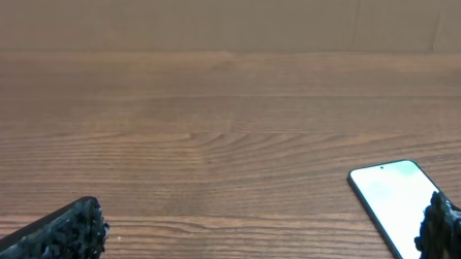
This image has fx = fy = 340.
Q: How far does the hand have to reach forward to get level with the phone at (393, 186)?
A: ~17.9 centimetres
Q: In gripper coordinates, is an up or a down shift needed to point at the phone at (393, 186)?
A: down
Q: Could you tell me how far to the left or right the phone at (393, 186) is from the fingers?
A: 11.9 centimetres to the right
